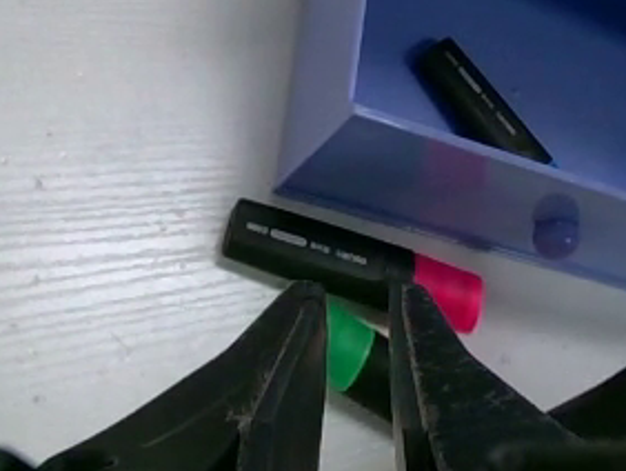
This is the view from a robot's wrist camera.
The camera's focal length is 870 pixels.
Q: Which is the closer of the two, the spot at x=123, y=214 or the spot at x=609, y=96? Return JSON.
A: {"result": "spot at x=123, y=214"}
Q: How far into the scene is the spot at x=274, y=18, counting from the camera in inches? Return JSON.
A: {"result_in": 14.7}
Q: Now find how far the spot at x=356, y=287 is from the spot at x=49, y=36. Give it in inches. Return JSON.
A: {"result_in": 5.8}
